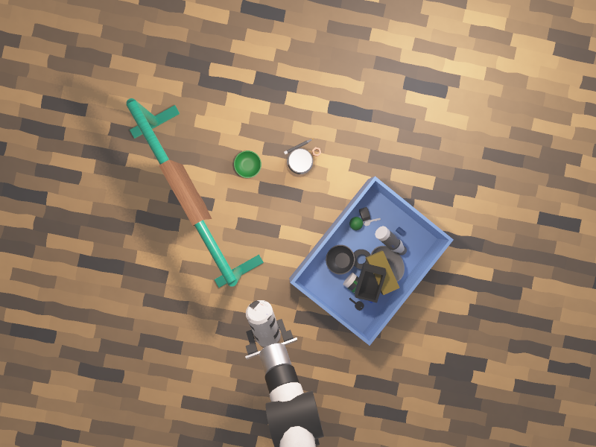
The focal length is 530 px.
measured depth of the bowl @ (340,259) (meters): 1.7
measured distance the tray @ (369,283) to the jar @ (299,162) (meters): 0.4
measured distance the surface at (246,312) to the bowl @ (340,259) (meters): 0.5
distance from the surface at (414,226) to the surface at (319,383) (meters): 0.6
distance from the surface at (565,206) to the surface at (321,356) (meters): 0.9
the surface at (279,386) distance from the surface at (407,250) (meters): 0.7
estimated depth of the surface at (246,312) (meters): 1.3
